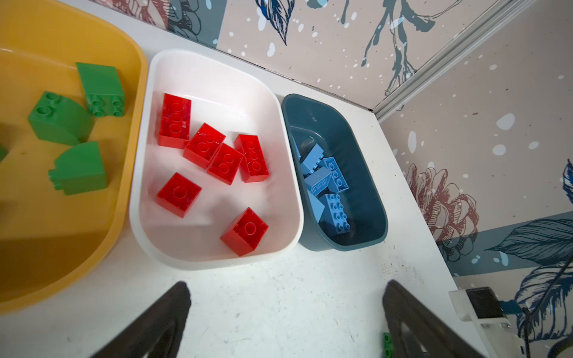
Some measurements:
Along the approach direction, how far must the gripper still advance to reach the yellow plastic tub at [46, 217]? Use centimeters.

I'd say 7.5 centimeters.

